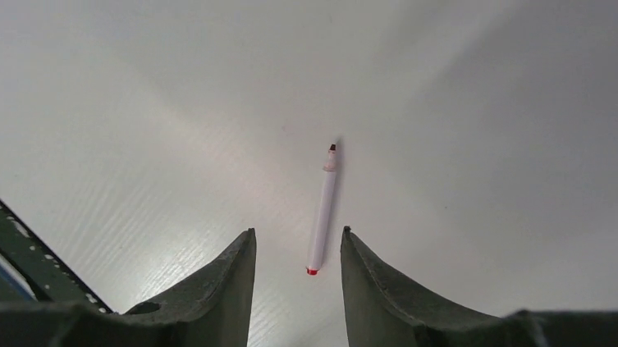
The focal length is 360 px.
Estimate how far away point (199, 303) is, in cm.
7.6
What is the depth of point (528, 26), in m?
0.166
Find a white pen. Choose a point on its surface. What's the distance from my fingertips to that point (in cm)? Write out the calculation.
Where the fingertips would meet: pixel (298, 237), depth ≈ 14.9 cm
White pen: pixel (318, 245), depth ≈ 22.9 cm
Ahead = object depth − fingertip depth = 22.9 − 14.9 = 8.0 cm
Right of the fingertips ≈ 1.2 cm
Down from the fingertips ≈ 1.5 cm
Distance = √(ahead² + right² + down²) = √(8.0² + 1.2² + 1.5²) = 8.2 cm
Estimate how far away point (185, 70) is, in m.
0.221
